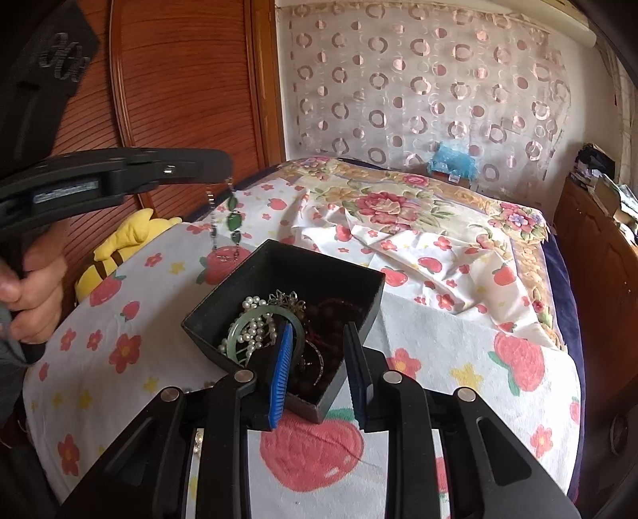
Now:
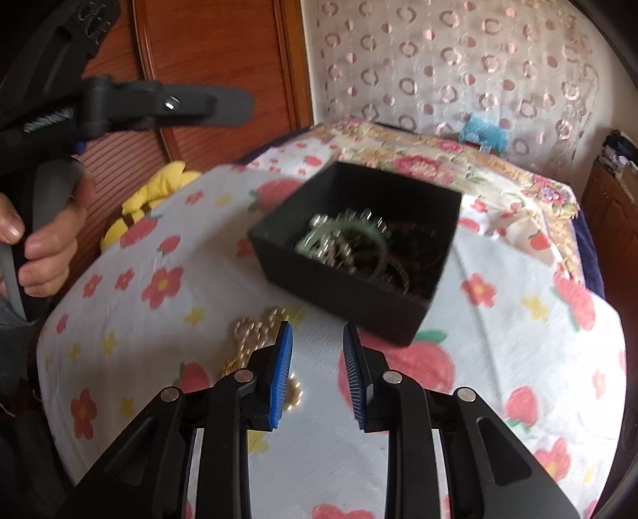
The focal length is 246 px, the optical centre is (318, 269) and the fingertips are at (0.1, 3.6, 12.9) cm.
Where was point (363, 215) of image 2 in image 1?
[290, 296]
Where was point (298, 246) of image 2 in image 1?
[229, 332]
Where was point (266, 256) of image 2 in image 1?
[199, 344]
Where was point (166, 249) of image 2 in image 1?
[128, 315]
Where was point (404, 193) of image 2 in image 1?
[332, 271]
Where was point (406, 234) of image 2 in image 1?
[330, 315]
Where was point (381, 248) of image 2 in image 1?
[300, 335]
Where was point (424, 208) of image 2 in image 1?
[352, 286]
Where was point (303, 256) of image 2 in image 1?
[224, 355]
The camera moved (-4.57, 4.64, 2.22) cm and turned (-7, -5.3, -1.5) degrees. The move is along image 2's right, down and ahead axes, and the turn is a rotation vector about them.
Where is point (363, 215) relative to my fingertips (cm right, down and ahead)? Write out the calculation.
Same point in image 1: (290, 296)
Lens distortion: small
Without the rotation = (290, 296) rotated by (7, 5.3, 1.5) degrees = (313, 265)
Parallax in x = 313 - 363 = -50 px
Pixels from centre = 313 - 318 = -5 px
Depth = (focal length · move right - pixels from centre · move ahead) / parallax = (246 · (-4.57) - (-5) · 2.22) / (-50) = (-1124.22 - (-11.1)) / (-50) = -1113.12 / (-50) = 22.3 cm
Right of the camera ≈ 4.2 cm
Down from the camera ≈ -5.0 cm
Offset = (right, down, depth) - fingertips = (4.2, -5.0, 22.3) - (0.1, 3.6, 12.9) = (4.1, -8.6, 9.4) cm
Would the fingertips close on that exact spot? no
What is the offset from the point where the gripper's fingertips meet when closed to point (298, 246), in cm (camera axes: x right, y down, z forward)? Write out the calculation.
Same point in image 1: (229, 332)
Lens distortion: small
Without the rotation = (229, 332) rotated by (7, 5.3, 1.5) degrees = (255, 298)
Parallax in y = 298 - 246 = 52 px
Pixels from centre = 298 - 269 = 29 px
Depth = (focal length · move down - pixels from centre · move ahead) / parallax = (246 · 4.64 - 29 · 2.22) / 52 = (1141.44 - 64.38) / 52 = 1077.06 / 52 = 20.7 cm
Right of the camera = (x - centre x) · depth / focal length = (298 - 318) · 20.7 / 246 = -1.7 cm
Down from the camera = (y - centre y) · depth / focal length = (246 - 269) · 20.7 / 246 = -1.9 cm
Offset = (right, down, depth) - fingertips = (-1.7, -1.9, 20.7) - (0.1, 3.6, 12.9) = (-1.8, -5.5, 7.8) cm
Would the fingertips close on that exact spot? no
